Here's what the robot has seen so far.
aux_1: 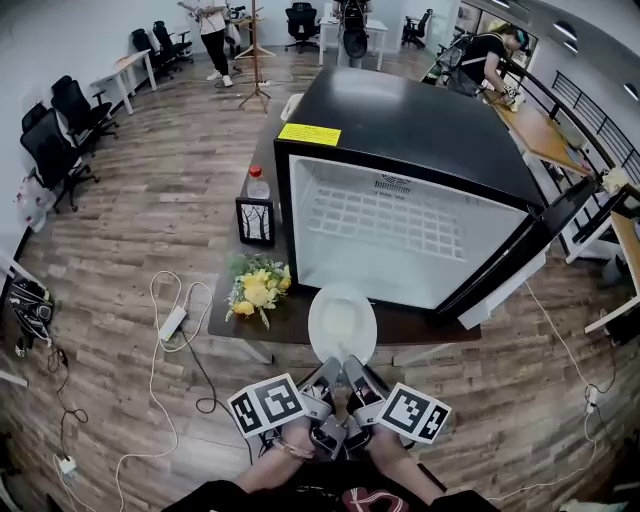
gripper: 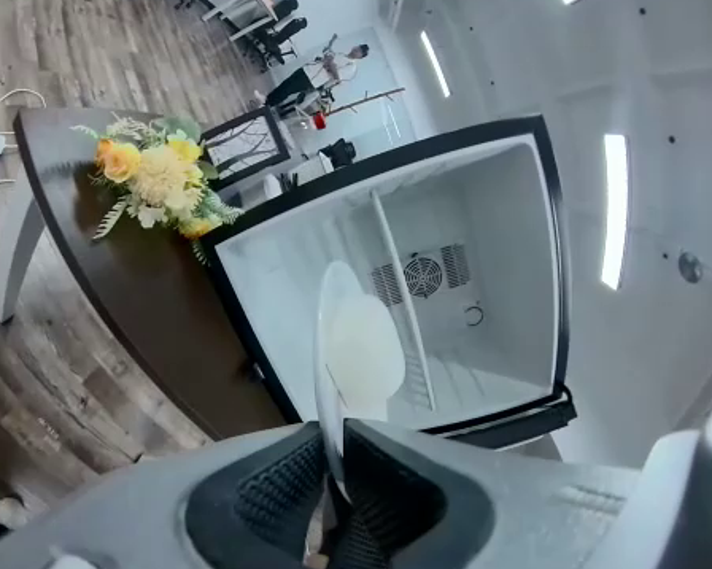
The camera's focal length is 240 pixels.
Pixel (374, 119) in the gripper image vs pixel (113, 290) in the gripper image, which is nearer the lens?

Pixel (113, 290) in the gripper image.

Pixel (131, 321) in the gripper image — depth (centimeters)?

19.1 centimetres.

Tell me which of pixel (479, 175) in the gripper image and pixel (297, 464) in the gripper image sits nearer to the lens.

Pixel (297, 464) in the gripper image.

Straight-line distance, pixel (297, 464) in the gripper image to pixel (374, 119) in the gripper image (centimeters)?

461.8 centimetres.

